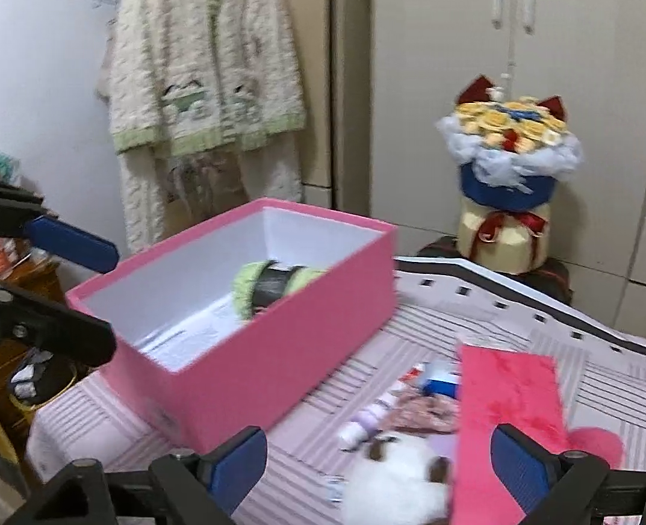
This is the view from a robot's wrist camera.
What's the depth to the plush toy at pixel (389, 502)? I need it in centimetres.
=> 23.9 centimetres.
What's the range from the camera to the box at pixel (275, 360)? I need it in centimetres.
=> 35.7 centimetres.
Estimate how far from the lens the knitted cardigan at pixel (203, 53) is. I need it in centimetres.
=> 105.6 centimetres.
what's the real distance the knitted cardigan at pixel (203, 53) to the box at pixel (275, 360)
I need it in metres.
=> 0.981 metres.
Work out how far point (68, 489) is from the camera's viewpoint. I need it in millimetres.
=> 72 millimetres.
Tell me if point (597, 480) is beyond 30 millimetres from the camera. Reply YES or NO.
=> YES.
